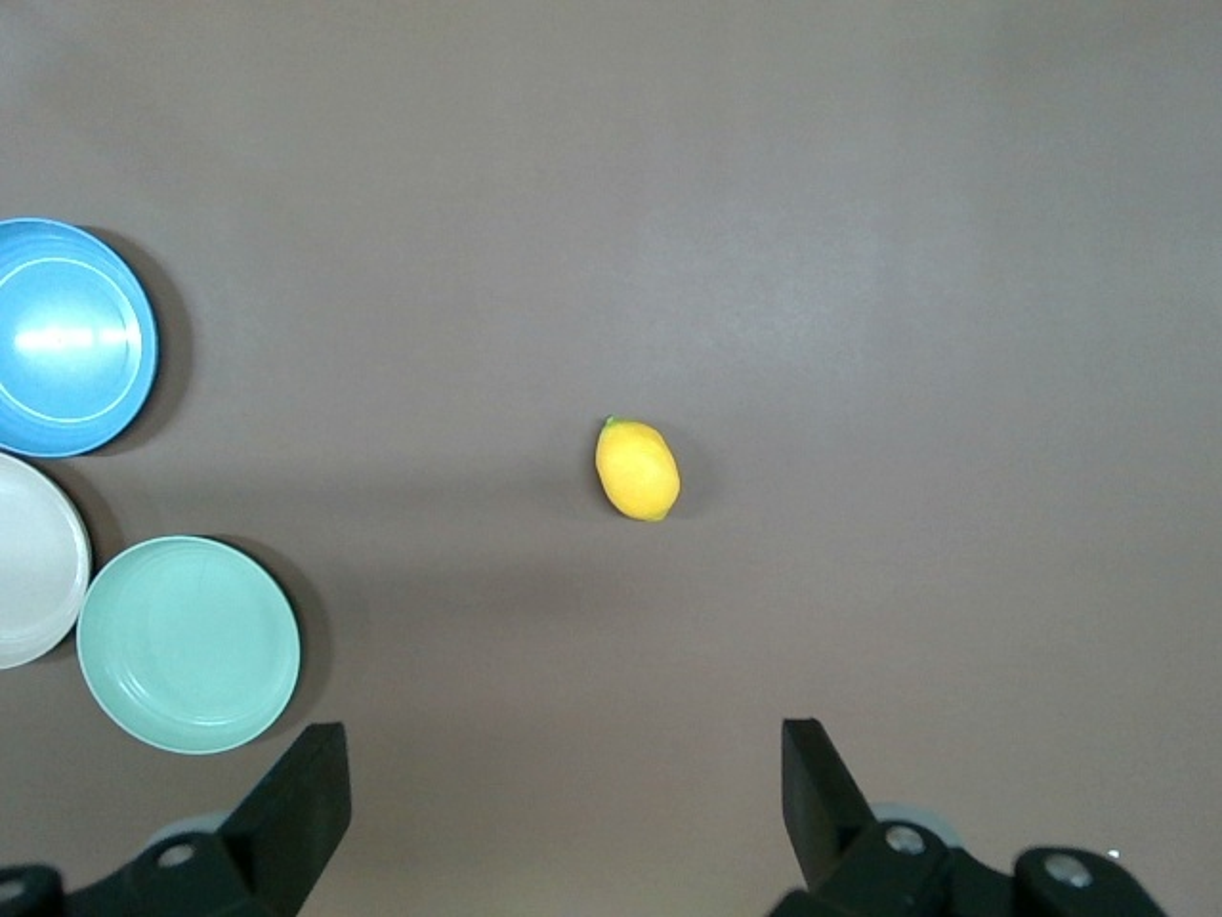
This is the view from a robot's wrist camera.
1. Is the lemon more likely than the mint green plate at pixel (188, 644) to fit entirely within the robot hand?
yes
2. To move the blue plate at pixel (79, 329) away from the middle of the image, do I slide it right or left?
left
3. Two boxes are each made to snugly fit one item, the mint green plate at pixel (188, 644) or the lemon. Which box is made for the lemon, the smaller box or the bigger box?
the smaller box
